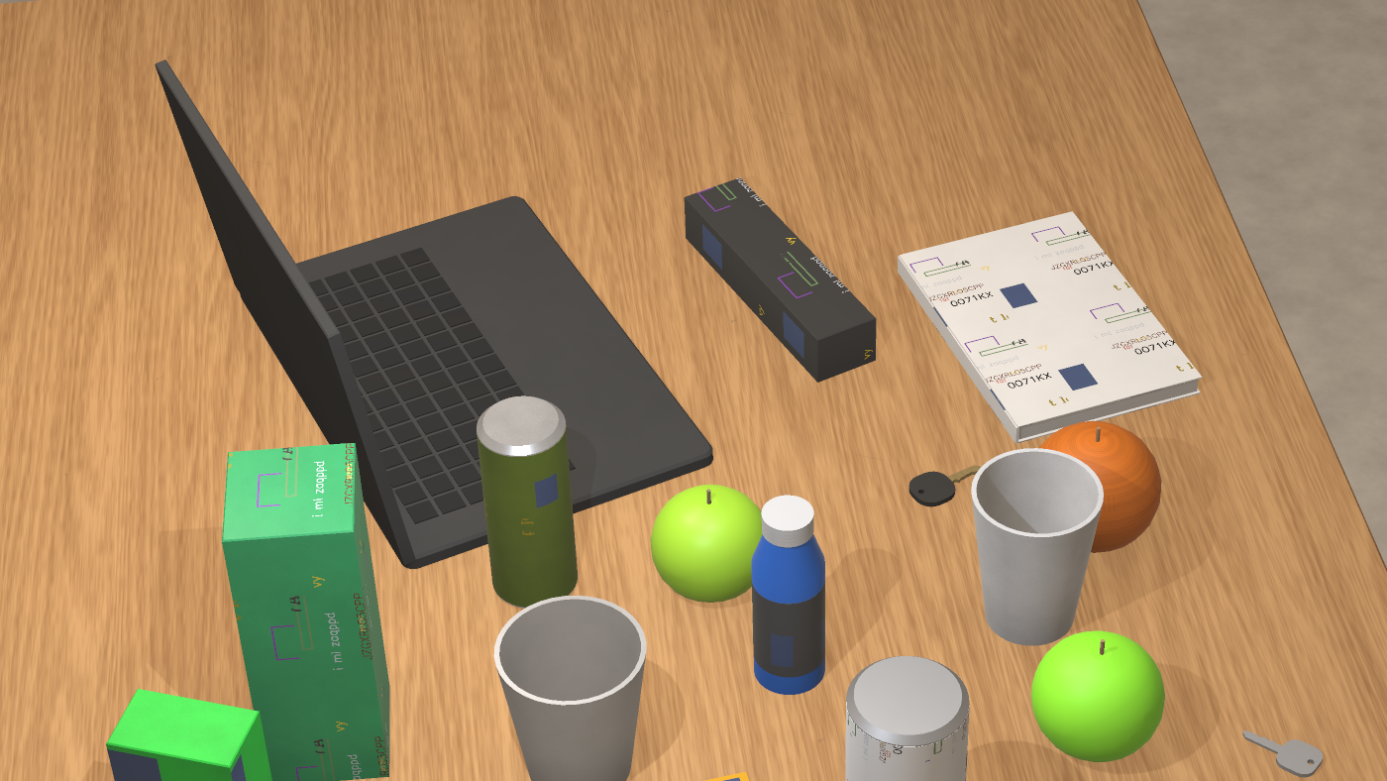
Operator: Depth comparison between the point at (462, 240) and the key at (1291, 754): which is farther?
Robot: point at (462, 240)
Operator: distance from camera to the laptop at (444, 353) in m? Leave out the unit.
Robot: 1.95
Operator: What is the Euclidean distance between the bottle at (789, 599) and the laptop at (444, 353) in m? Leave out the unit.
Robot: 0.39
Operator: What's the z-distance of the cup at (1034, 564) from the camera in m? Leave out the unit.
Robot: 1.68
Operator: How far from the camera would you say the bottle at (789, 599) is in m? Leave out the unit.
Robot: 1.66
